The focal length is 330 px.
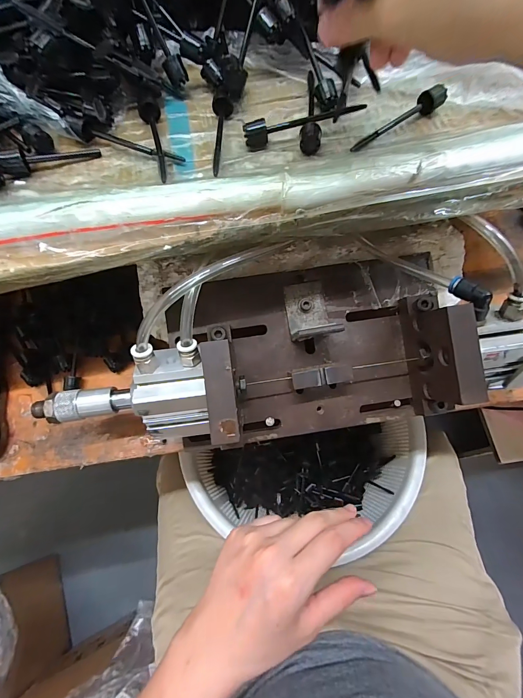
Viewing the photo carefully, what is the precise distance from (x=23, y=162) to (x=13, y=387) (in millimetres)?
213

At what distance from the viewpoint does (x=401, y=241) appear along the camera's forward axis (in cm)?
31.8

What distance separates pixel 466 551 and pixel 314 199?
0.481 m

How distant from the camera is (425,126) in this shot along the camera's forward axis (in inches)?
9.60

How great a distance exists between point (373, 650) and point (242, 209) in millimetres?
420

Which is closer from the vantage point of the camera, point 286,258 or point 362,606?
point 286,258

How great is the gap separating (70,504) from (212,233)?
3.725 ft

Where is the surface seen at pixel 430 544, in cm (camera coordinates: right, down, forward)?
(21.9, 25.3, 42.2)

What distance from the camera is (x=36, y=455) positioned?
0.303 m

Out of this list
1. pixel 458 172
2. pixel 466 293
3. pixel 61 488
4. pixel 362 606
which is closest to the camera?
pixel 458 172

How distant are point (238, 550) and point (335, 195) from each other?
249 millimetres

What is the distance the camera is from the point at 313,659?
12.34 inches

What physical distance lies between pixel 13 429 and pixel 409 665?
0.445m

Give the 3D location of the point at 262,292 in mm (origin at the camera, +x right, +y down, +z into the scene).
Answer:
(1, -51, 294)

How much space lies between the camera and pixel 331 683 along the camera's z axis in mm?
277

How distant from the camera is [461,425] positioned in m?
0.949

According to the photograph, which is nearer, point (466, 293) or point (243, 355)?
point (466, 293)

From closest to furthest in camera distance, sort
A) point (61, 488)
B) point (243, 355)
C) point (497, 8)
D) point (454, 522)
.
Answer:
point (497, 8)
point (243, 355)
point (454, 522)
point (61, 488)

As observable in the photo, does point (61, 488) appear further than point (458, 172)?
Yes

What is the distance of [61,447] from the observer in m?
0.306

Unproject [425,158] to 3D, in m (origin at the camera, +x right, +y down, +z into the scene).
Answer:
(0.106, -0.123, 0.210)

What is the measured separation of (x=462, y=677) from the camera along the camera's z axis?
33.5 centimetres

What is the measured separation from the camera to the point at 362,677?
279 millimetres
